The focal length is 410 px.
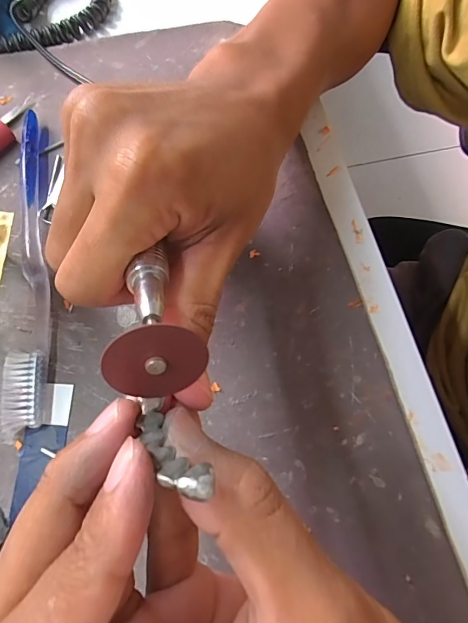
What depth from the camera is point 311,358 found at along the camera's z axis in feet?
0.717

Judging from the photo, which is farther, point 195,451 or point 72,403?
point 72,403

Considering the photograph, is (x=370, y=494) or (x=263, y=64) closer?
(x=263, y=64)

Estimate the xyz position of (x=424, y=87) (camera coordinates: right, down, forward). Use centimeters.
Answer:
(13.9, -16.5, 29.3)

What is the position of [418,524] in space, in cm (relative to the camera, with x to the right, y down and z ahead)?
(7.8, 8.9, 20.3)

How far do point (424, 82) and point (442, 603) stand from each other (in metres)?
0.301

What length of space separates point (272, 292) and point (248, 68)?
0.369 ft

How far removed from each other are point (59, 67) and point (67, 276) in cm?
21.9

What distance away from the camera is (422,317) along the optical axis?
460 mm

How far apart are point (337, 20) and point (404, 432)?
21.8cm

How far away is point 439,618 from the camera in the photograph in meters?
0.195

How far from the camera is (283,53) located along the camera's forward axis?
0.180 metres

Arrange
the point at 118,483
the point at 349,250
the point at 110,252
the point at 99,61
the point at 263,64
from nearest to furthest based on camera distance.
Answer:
the point at 118,483, the point at 110,252, the point at 263,64, the point at 349,250, the point at 99,61

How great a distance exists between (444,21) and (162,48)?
0.183 metres

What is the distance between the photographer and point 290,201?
0.241 meters

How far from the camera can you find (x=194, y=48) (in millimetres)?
269

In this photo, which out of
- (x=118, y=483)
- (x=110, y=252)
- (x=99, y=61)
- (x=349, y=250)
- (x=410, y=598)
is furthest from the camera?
(x=99, y=61)

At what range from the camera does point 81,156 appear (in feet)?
0.389

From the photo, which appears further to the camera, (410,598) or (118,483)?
(410,598)

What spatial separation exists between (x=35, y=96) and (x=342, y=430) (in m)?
0.280

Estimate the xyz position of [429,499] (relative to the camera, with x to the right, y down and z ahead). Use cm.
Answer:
(8.4, 7.9, 20.5)

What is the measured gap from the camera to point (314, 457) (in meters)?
0.208

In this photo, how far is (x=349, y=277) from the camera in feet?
0.755
